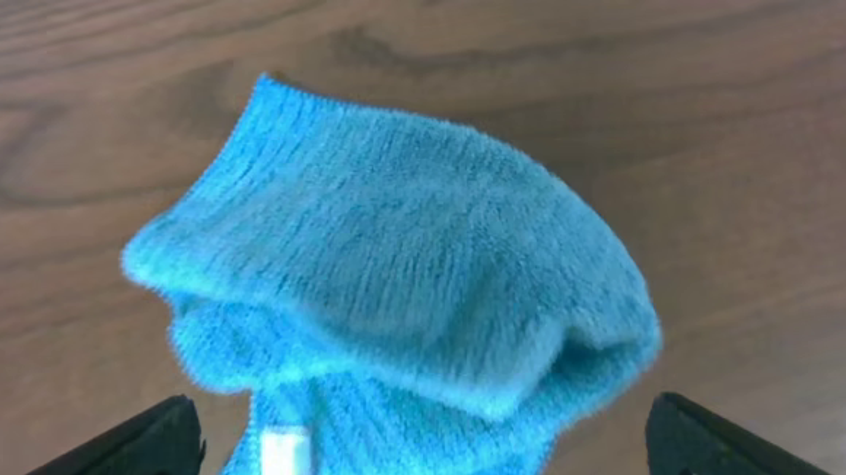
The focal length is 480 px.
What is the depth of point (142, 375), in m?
0.186
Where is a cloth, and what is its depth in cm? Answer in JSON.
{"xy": [444, 308], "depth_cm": 14.7}
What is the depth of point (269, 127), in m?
0.199
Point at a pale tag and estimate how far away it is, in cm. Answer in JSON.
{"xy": [285, 442], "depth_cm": 16.1}
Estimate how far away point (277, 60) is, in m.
0.207
